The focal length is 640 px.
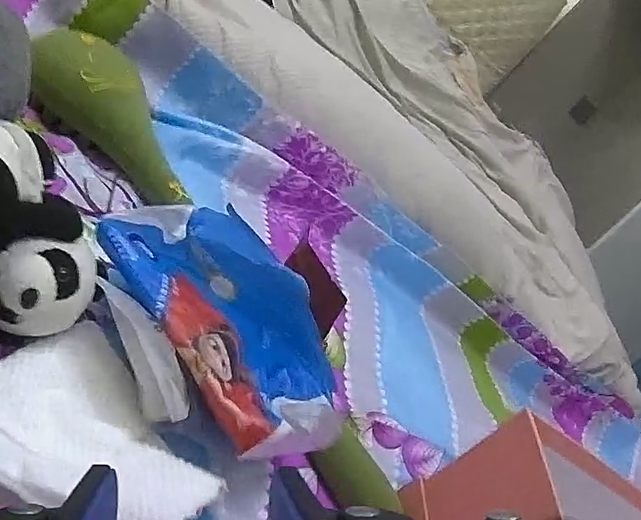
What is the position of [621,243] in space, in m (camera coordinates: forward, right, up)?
(1.965, 1.011, 0.078)

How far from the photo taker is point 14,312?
0.845 ft

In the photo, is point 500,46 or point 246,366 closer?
point 246,366

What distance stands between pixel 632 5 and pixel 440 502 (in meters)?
2.112

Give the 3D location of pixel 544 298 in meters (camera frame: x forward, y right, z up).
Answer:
(0.886, 0.327, -0.048)

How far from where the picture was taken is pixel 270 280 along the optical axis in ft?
1.121

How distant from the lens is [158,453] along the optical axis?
0.875 feet

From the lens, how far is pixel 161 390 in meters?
0.273

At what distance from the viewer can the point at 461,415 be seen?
1.769 feet

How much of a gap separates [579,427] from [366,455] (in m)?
0.500

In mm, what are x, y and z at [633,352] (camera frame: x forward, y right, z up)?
(2357, 1289, -331)

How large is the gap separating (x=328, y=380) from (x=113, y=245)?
5.14 inches

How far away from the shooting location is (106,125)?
424mm

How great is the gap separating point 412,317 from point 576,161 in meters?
1.831

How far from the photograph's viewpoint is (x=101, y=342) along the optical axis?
0.307 m

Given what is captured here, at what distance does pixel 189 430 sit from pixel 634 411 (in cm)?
91.8

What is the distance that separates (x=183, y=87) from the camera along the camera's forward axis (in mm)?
541

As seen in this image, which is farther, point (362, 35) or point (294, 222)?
point (362, 35)

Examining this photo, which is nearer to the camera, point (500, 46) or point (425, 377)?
point (425, 377)

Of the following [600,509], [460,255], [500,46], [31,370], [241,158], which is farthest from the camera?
[500,46]

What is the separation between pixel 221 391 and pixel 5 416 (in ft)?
0.322

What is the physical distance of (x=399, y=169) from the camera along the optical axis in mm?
648

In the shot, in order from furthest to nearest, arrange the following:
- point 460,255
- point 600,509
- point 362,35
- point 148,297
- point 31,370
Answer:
point 362,35
point 460,255
point 600,509
point 148,297
point 31,370
